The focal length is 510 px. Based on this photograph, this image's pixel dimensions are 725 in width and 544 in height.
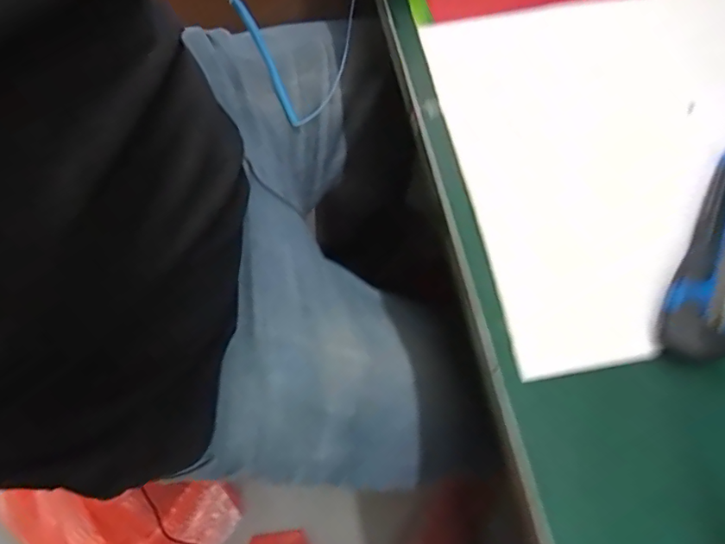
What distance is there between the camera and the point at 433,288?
0.787 m

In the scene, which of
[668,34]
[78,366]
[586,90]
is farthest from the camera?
[586,90]

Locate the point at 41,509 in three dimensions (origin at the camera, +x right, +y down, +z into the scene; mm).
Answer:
(-501, 371, 773)

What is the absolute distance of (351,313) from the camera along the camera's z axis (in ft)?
1.442

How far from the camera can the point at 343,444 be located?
0.400 metres

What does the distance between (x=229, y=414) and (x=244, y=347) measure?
0.055 m

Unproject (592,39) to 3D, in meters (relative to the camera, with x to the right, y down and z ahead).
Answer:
(0.186, -0.189, 0.425)

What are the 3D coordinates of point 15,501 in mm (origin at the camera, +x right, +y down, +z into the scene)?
(-559, 369, 796)

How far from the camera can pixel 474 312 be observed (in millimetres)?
291

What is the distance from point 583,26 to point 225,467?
46.3 centimetres

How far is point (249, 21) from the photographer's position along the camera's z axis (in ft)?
1.589

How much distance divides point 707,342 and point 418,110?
21.1 centimetres

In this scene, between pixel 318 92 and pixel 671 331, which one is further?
pixel 318 92

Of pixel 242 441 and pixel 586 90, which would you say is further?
pixel 586 90

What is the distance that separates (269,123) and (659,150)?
335 mm

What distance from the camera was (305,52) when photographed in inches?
22.53

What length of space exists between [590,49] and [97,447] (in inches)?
19.64

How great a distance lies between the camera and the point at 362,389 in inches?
15.68

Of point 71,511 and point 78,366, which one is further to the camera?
point 71,511

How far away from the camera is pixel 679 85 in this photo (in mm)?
391

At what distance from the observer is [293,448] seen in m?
0.399

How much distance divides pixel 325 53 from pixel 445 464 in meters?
0.542

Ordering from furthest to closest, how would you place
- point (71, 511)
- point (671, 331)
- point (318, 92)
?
point (71, 511) > point (318, 92) > point (671, 331)
